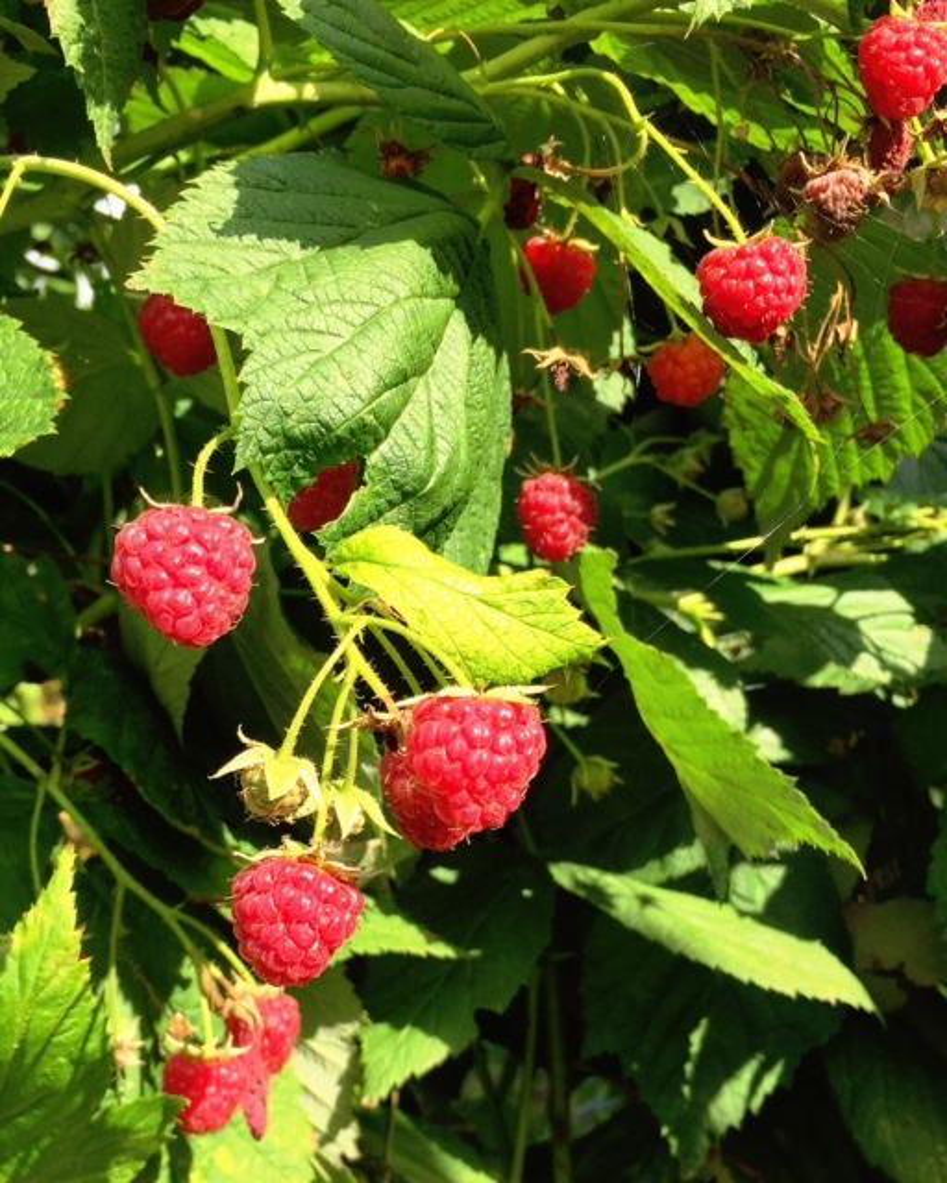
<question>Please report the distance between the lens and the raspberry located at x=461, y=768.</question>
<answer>29.8 centimeters.</answer>
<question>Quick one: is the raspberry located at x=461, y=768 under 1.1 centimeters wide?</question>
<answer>No.</answer>
